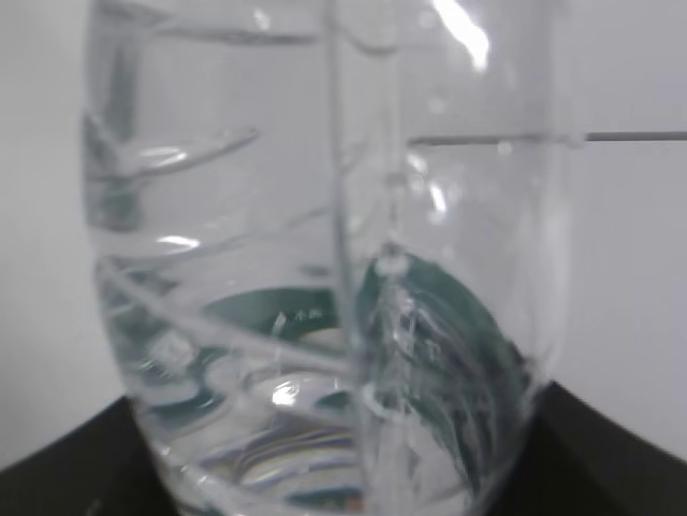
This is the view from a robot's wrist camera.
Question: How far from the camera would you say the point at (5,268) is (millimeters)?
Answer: approximately 248 millimeters

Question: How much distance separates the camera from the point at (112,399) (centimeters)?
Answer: approximately 32.7 centimeters

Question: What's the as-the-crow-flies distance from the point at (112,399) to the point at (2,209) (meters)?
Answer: approximately 0.139 meters

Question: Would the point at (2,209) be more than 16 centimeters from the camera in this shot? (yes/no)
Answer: yes

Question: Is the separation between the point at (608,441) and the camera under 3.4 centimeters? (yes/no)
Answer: no

